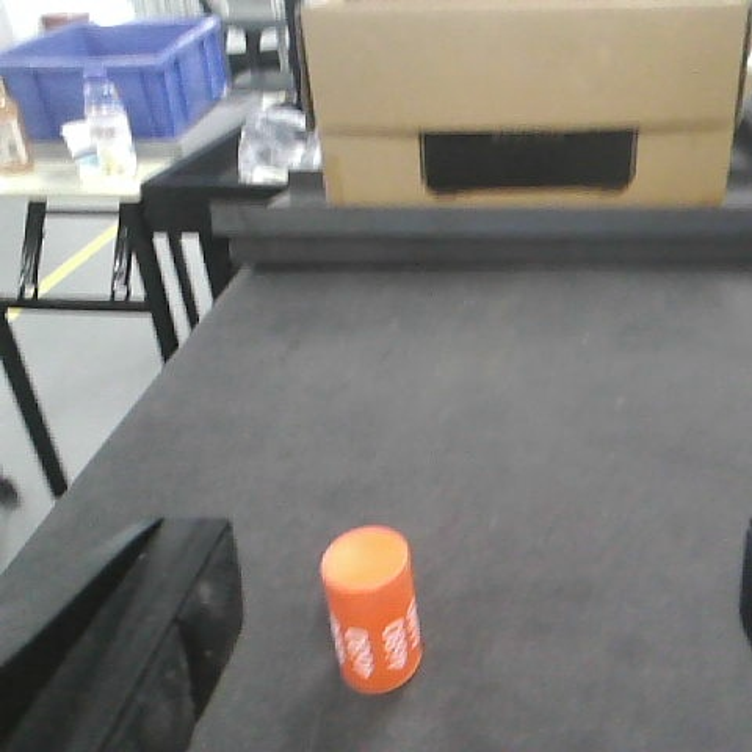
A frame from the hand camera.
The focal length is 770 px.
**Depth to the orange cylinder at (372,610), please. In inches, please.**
15.5 in.

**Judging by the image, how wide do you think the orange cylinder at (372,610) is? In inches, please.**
1.8 in.

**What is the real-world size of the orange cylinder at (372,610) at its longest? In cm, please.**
9.0 cm.

